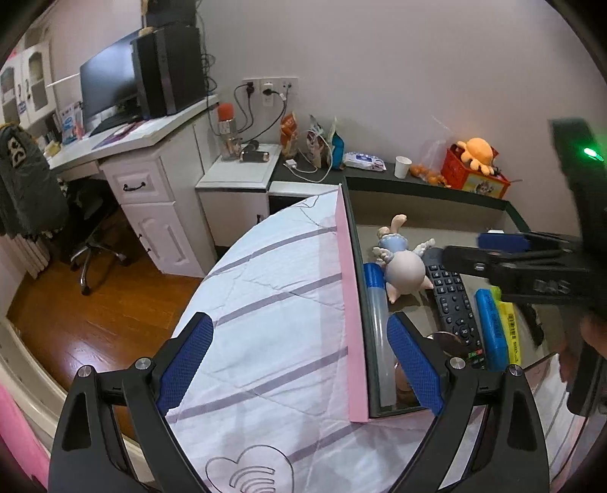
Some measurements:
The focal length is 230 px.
Operator: I'd like to know which is nearer the camera: the blue cap @ (374,276) or the red toy box @ (474,175).
Robot: the blue cap
Operator: Depth to the round copper tin @ (446,341), please. Use m.
Robot: 0.127 meters
Operator: What is the depth value of the white desk @ (152,159) in m?
Robot: 0.591 meters
Operator: Can you estimate how far the blue cap @ (374,276) is from the striped cloth @ (273,322) in m?
Robot: 0.096 meters
